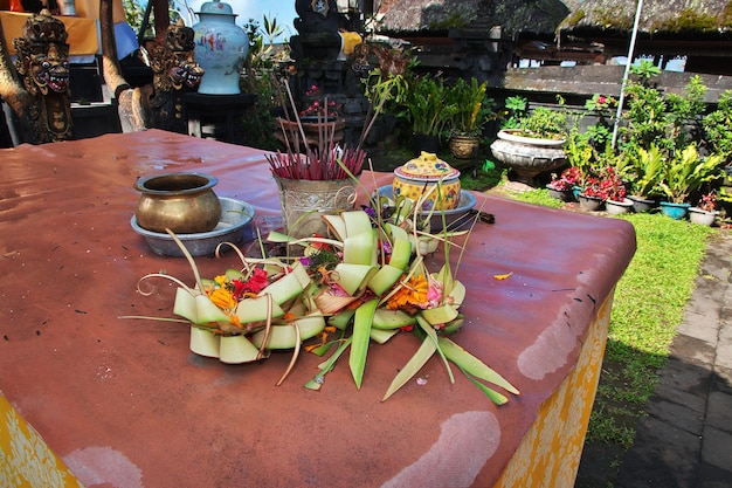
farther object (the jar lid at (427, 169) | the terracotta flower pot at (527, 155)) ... The terracotta flower pot.
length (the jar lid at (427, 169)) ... 0.12 metres.
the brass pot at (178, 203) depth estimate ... 1.10 metres.
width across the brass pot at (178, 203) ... 0.14 metres.
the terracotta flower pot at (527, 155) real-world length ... 0.51 metres.
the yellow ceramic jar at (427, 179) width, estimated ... 0.13 metres.
